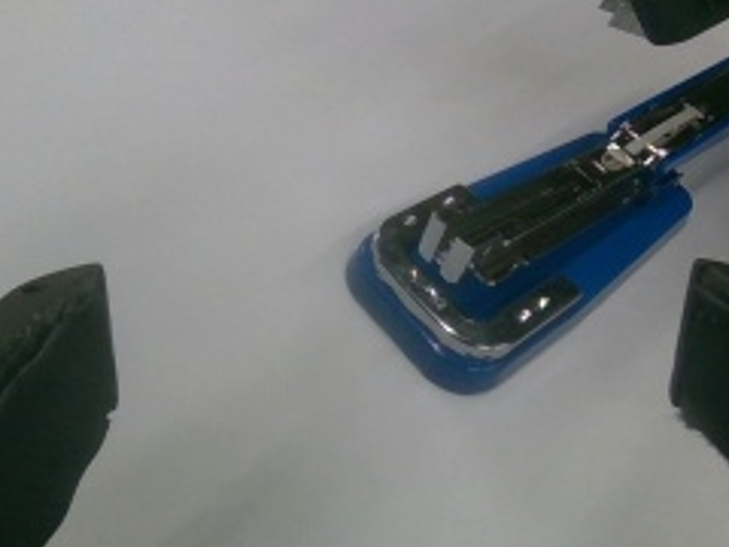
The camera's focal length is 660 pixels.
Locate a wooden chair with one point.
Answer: not in the image
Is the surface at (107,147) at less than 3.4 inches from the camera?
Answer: no
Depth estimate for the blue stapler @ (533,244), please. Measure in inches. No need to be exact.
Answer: 8 inches
